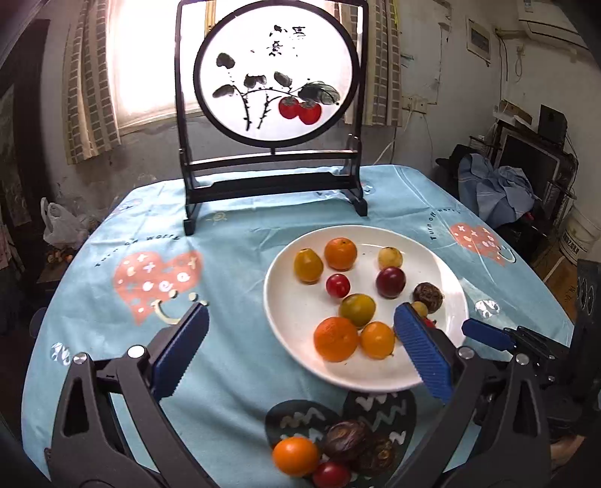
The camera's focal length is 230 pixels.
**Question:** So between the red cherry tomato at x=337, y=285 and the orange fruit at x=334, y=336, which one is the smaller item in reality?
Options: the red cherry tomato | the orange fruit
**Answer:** the red cherry tomato

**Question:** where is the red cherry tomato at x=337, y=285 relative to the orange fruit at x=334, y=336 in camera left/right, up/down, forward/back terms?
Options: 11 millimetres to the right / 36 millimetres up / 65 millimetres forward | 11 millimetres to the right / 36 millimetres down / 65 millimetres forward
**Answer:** 11 millimetres to the right / 36 millimetres up / 65 millimetres forward

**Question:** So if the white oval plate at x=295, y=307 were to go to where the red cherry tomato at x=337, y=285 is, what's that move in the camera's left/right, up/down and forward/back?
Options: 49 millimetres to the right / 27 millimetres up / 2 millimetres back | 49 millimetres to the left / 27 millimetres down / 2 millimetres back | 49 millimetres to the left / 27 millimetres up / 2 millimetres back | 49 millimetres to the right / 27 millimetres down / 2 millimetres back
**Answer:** 49 millimetres to the right / 27 millimetres up / 2 millimetres back

